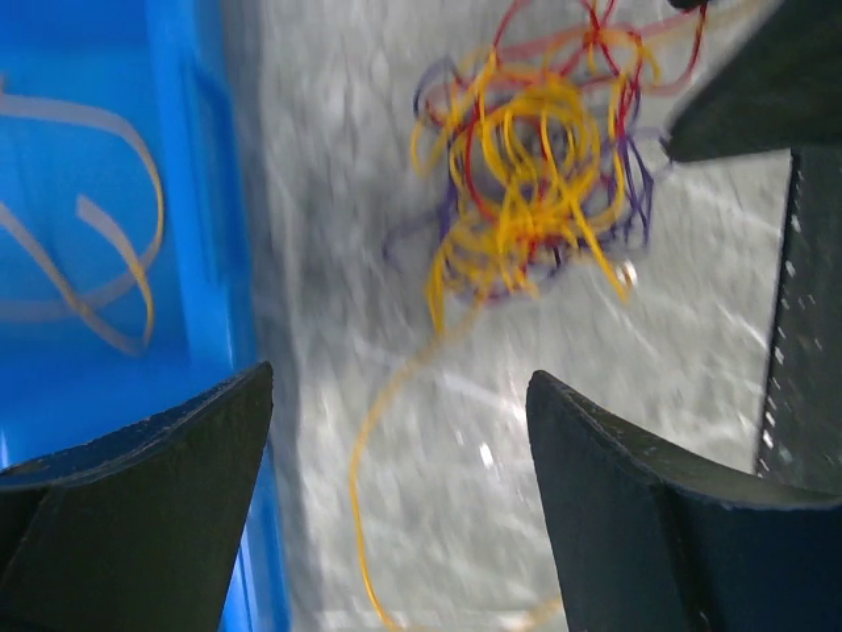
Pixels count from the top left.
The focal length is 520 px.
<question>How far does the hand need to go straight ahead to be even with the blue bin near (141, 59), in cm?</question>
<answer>13.2 cm</answer>
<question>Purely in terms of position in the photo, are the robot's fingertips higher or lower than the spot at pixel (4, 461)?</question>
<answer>higher</answer>
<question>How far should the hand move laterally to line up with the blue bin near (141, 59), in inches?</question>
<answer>left by 4.3 in</answer>
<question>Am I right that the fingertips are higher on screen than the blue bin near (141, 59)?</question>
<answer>no</answer>
